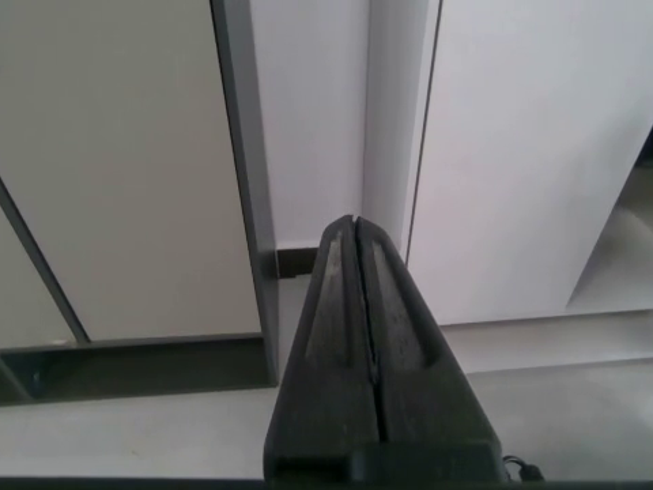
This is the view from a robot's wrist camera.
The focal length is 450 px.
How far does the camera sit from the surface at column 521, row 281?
0.534 meters.

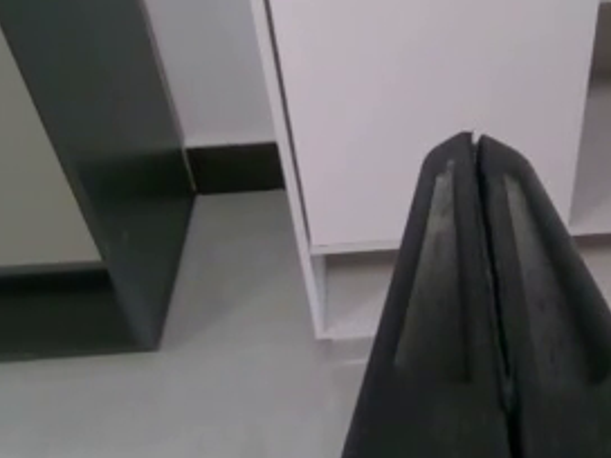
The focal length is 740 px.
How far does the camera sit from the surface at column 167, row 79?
0.801 meters.

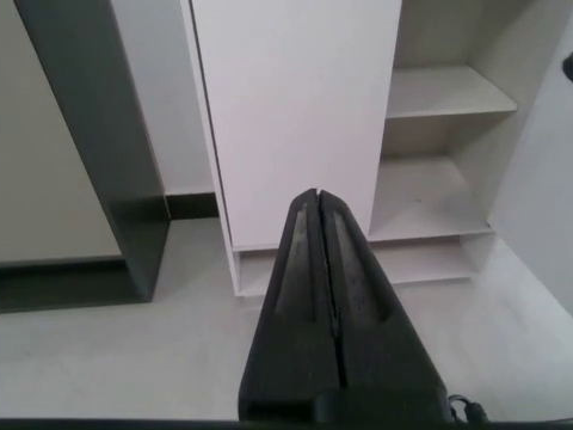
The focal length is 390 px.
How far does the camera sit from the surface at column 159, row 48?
0.652 meters.

